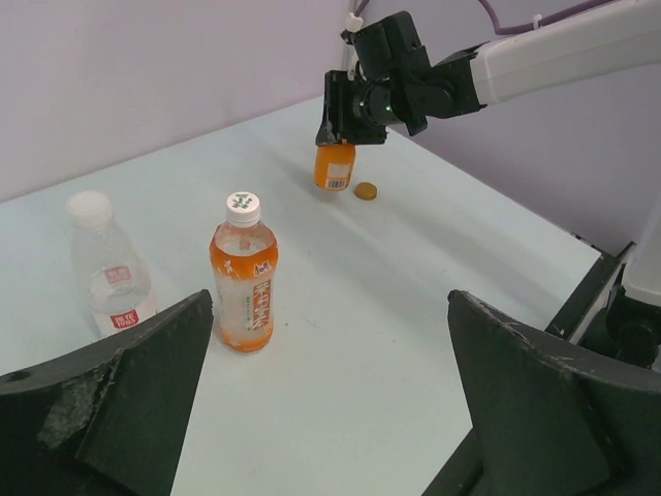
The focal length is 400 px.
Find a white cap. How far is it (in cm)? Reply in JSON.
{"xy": [244, 211], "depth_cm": 35.1}
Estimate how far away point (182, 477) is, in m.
0.400
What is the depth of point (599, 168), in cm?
72.4
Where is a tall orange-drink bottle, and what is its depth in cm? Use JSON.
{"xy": [244, 245], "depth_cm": 37.4}
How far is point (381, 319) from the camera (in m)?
0.559
